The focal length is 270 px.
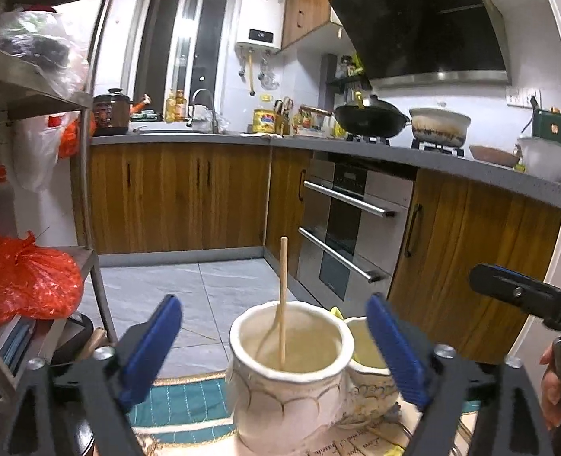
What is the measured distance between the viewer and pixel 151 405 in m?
0.204

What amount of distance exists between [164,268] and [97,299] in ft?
2.727

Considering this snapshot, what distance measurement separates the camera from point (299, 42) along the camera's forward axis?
1.540m

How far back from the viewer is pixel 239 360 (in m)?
0.147

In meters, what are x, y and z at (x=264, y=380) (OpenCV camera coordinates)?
(-0.009, 0.089, 0.138)

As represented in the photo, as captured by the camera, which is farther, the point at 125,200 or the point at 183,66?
the point at 183,66

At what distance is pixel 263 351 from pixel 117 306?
1.206 meters

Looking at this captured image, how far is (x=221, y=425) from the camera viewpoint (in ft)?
0.667

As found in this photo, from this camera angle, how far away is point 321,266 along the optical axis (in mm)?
1119

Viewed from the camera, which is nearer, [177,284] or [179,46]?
[177,284]

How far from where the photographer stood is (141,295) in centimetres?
120.6

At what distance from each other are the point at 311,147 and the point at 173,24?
1.735m

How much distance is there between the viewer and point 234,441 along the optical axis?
0.614ft

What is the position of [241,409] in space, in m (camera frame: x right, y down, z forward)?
(-0.026, 0.125, 0.152)

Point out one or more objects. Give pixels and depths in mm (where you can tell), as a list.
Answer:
- cream jar (288,382): 134 mm
- wooden chopstick (283,300)

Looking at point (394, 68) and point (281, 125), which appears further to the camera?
point (281, 125)

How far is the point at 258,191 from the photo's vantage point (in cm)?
162.2

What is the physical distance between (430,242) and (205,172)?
1.229 metres
